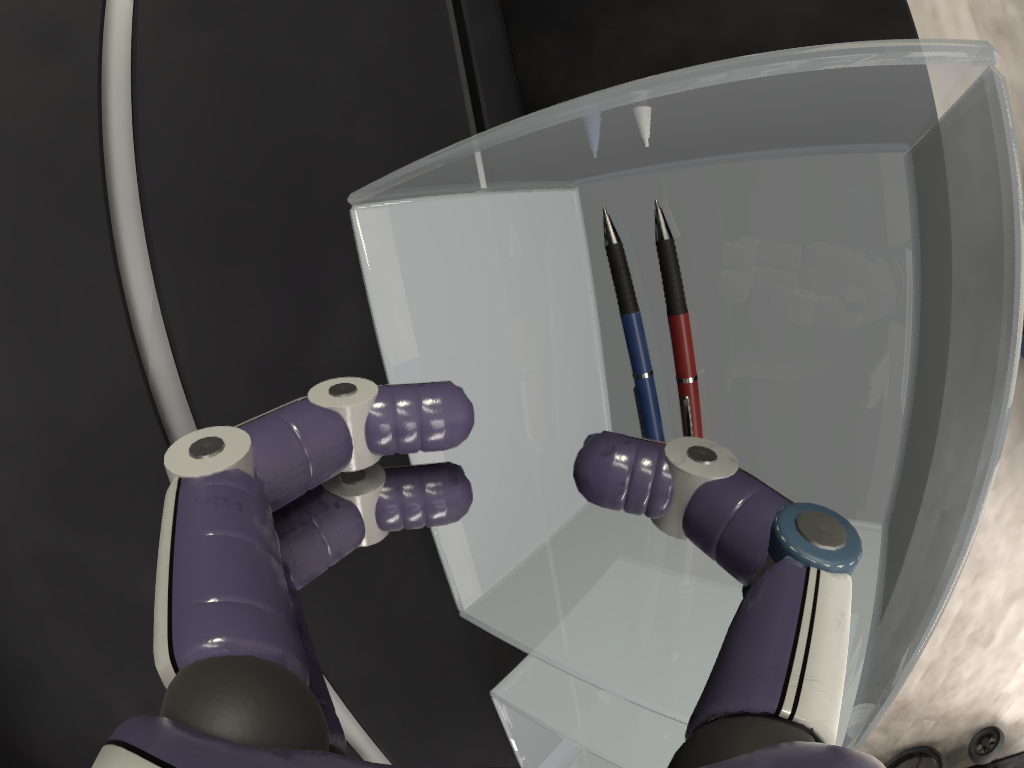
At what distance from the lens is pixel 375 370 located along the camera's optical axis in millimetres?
174

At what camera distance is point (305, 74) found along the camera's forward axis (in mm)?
134

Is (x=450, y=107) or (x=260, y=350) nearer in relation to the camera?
(x=260, y=350)

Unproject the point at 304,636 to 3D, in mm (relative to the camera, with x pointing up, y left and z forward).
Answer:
(-44, 36, 67)

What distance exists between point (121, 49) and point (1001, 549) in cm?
168.6

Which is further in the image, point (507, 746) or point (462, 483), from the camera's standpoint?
point (507, 746)

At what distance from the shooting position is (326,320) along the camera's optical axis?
15.6 cm

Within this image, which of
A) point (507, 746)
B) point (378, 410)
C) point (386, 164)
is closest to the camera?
point (378, 410)

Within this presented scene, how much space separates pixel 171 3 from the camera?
0.088 meters

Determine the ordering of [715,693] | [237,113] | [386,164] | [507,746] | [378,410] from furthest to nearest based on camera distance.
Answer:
[507,746] > [386,164] > [237,113] > [378,410] > [715,693]

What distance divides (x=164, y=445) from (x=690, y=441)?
5.98 inches

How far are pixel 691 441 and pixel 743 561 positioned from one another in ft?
0.113

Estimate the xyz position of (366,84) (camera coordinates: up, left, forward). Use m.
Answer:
(0.121, 0.059, 0.154)

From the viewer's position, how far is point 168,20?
90 millimetres

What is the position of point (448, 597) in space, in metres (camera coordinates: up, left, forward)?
(-0.105, 0.031, 0.210)

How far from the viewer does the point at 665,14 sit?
0.500 ft

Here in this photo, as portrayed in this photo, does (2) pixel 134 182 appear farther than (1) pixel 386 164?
No

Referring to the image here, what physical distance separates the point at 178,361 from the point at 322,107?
0.105 meters

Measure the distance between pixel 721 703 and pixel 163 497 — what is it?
0.154m

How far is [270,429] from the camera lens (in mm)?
79

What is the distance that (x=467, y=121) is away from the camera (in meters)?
0.195

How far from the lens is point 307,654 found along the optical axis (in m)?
0.063

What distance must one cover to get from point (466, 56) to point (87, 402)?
0.224 metres
